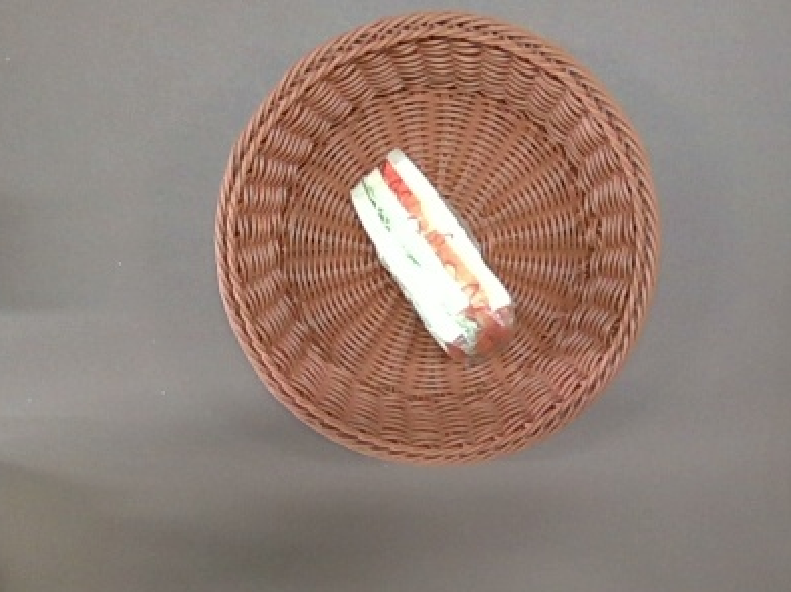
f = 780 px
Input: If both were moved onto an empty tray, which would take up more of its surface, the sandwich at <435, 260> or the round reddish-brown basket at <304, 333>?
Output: the round reddish-brown basket
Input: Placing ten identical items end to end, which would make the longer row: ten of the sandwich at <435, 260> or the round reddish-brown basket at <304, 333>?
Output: the round reddish-brown basket
